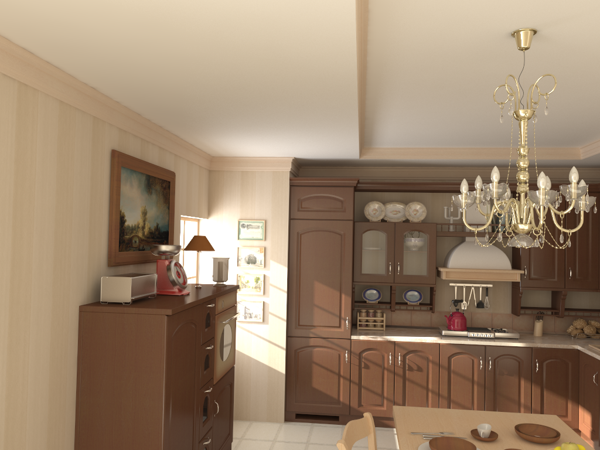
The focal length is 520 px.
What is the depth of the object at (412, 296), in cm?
525.6
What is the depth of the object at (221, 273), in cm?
406.9
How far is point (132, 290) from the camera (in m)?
2.923
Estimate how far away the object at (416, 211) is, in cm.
522.2
